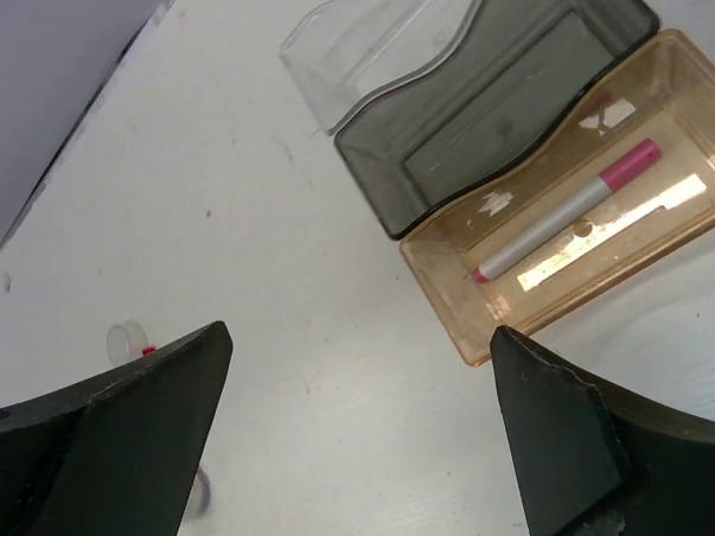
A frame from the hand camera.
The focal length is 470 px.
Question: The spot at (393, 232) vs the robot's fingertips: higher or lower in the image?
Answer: Higher.

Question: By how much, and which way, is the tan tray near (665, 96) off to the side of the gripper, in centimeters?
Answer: Right by 15.8cm.

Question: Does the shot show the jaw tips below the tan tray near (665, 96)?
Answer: Yes.

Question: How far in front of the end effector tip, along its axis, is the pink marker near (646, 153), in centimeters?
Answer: 12.6cm.

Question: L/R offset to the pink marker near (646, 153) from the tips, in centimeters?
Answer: Right by 14.7cm.

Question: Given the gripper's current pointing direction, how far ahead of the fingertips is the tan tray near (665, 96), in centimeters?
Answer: 15.2cm.

